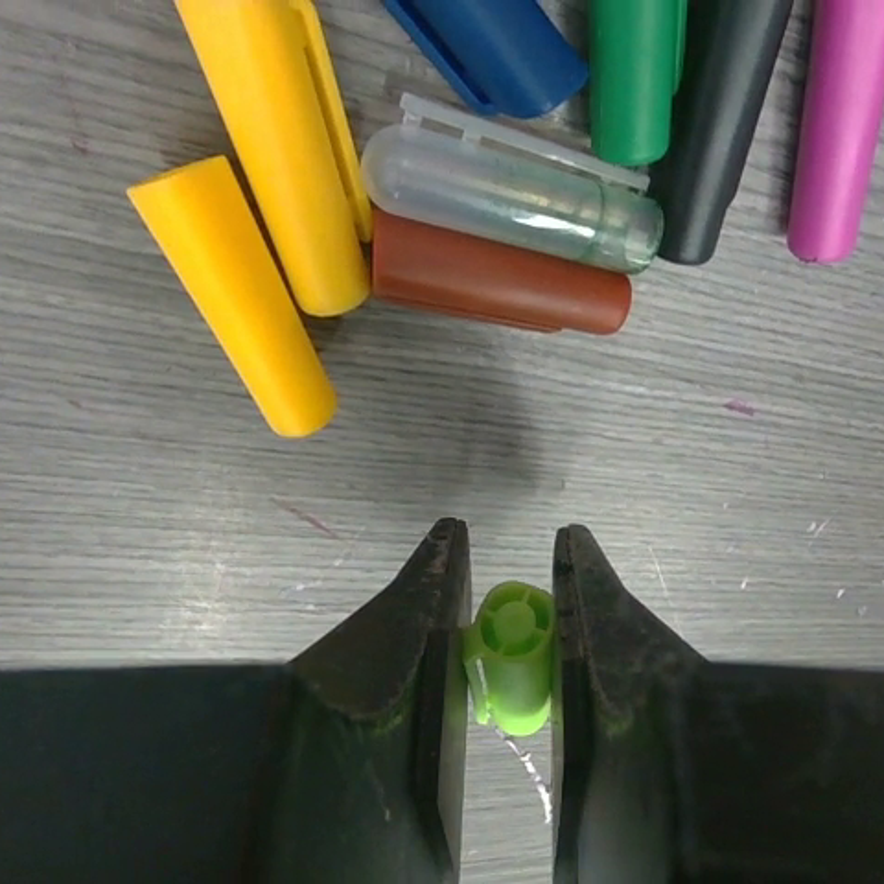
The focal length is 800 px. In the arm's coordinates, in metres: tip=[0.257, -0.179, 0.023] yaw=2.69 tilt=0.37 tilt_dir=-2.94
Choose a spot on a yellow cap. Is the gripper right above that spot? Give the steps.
Yellow cap: pixel (188, 203)
Where the gripper would land: (489, 507)
Error right in the picture ~ -0.039 m
Error up in the picture ~ 0.071 m
Picture right, in the arm's axes = (cos(yaw), sin(yaw)) = (cos(2.69), sin(2.69)) = (-0.900, 0.436)
Picture up, in the arm's axes = (-sin(yaw), cos(yaw)) = (-0.436, -0.900)
Move = error right * picture right + error up * picture up = -0.039 * (-0.900, 0.436) + 0.071 * (-0.436, -0.900) = (0.004, -0.081) m
Goal = tip + move = (0.257, -0.179) + (0.004, -0.081) = (0.261, -0.260) m
Distance to move = sqrt(0.004**2 + (-0.081)**2) = 0.081 m
Lined up (within 0.02 m)? 0.081 >= 0.02, so no
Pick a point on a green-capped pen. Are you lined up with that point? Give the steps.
Green-capped pen: pixel (651, 81)
Where the gripper would land: (489, 507)
Error right in the picture ~ 0.019 m
Error up in the picture ~ 0.080 m
Picture right, in the arm's axes = (cos(yaw), sin(yaw)) = (cos(2.69), sin(2.69)) = (-0.900, 0.436)
Picture up, in the arm's axes = (-sin(yaw), cos(yaw)) = (-0.436, -0.900)
Move = error right * picture right + error up * picture up = 0.019 * (-0.900, 0.436) + 0.080 * (-0.436, -0.900) = (-0.052, -0.064) m
Goal = tip + move = (0.257, -0.179) + (-0.052, -0.064) = (0.205, -0.243) m
Distance to move = sqrt((-0.052)**2 + (-0.064)**2) = 0.082 m
Lined up (within 0.02 m)? 0.082 >= 0.02, so no
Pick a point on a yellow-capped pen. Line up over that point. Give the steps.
Yellow-capped pen: pixel (260, 46)
Where the gripper would land: (489, 507)
Error right in the picture ~ -0.028 m
Error up in the picture ~ 0.088 m
Picture right, in the arm's axes = (cos(yaw), sin(yaw)) = (cos(2.69), sin(2.69)) = (-0.900, 0.436)
Picture up, in the arm's axes = (-sin(yaw), cos(yaw)) = (-0.436, -0.900)
Move = error right * picture right + error up * picture up = -0.028 * (-0.900, 0.436) + 0.088 * (-0.436, -0.900) = (-0.013, -0.091) m
Goal = tip + move = (0.257, -0.179) + (-0.013, -0.091) = (0.244, -0.270) m
Distance to move = sqrt((-0.013)**2 + (-0.091)**2) = 0.092 m
Lined up already (within 0.02 m)? 0.092 >= 0.02, so no
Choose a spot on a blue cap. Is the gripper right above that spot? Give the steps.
Blue cap: pixel (492, 45)
Where the gripper would land: (489, 507)
Error right in the picture ~ -0.002 m
Error up in the picture ~ 0.086 m
Picture right, in the arm's axes = (cos(yaw), sin(yaw)) = (cos(2.69), sin(2.69)) = (-0.900, 0.436)
Picture up, in the arm's axes = (-sin(yaw), cos(yaw)) = (-0.436, -0.900)
Move = error right * picture right + error up * picture up = -0.002 * (-0.900, 0.436) + 0.086 * (-0.436, -0.900) = (-0.036, -0.078) m
Goal = tip + move = (0.257, -0.179) + (-0.036, -0.078) = (0.221, -0.257) m
Distance to move = sqrt((-0.036)**2 + (-0.078)**2) = 0.086 m
Lined up (within 0.02 m)? 0.086 >= 0.02, so no
